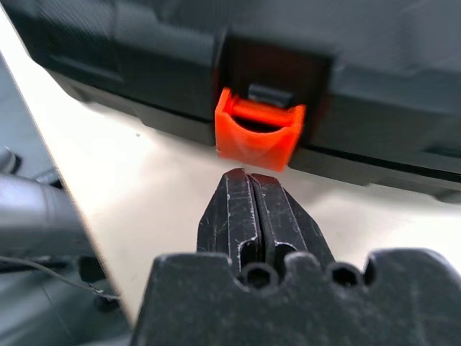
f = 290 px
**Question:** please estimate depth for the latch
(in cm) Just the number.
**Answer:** 8.2

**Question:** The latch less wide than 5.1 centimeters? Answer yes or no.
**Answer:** yes

